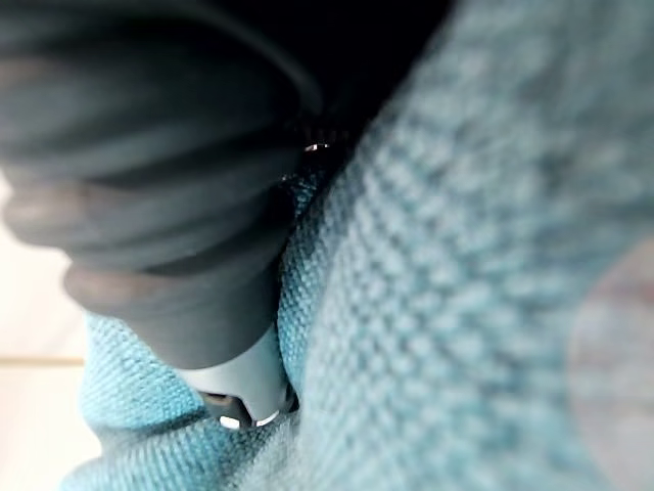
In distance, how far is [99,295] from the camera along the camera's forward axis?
57 millimetres

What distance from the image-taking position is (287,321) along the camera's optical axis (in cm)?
7.0

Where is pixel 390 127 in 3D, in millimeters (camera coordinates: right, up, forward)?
(10, 19, 45)

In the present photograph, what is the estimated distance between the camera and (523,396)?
33mm

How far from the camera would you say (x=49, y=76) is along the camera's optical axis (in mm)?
36

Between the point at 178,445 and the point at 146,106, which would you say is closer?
the point at 146,106

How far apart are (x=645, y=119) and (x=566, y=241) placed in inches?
0.48

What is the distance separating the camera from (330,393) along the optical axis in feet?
0.179

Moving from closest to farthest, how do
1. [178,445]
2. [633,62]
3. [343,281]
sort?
1. [633,62]
2. [343,281]
3. [178,445]

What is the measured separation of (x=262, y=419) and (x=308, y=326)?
0.036 m

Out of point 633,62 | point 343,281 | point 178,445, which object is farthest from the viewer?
point 178,445

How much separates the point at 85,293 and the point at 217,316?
24 mm

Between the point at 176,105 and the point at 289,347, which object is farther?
the point at 289,347

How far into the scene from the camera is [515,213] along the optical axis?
0.034 metres

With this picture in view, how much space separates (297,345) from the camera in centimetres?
6.7

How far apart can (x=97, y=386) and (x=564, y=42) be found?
0.117 m

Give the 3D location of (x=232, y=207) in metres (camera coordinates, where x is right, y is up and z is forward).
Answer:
(-0.015, 0.008, 0.052)

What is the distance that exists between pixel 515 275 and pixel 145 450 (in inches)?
3.79

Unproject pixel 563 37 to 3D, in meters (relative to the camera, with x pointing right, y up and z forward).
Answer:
(0.024, 0.022, 0.030)

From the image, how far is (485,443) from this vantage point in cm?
3.4

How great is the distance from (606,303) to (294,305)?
5.1 cm

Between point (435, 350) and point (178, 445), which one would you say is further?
point (178, 445)

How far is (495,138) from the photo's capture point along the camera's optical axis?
3.5 cm
